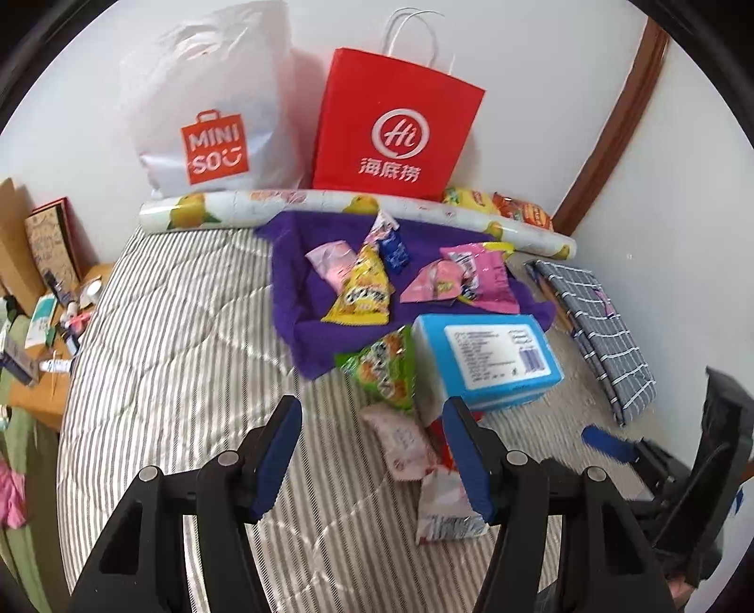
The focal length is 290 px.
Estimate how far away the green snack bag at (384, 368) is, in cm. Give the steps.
Actual size ≈ 6.3 cm
Edge pixels: (373, 343), (404, 412)
Apparent size = √((404 − 373)² + (412 − 343)²) = 76 px
Distance from the camera = focal length × actual size / apparent size = 290 × 6.3 / 76 = 24.0 cm
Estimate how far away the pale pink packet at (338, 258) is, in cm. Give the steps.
Actual size ≈ 5.0 cm
Edge pixels: (319, 276), (351, 248)
Apparent size = √((351 − 319)² + (276 − 248)²) = 43 px
Distance from the camera = focal length × actual size / apparent size = 290 × 5.0 / 43 = 33.7 cm
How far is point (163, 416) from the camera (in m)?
0.195
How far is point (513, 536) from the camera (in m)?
0.046
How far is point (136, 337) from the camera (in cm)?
23.0
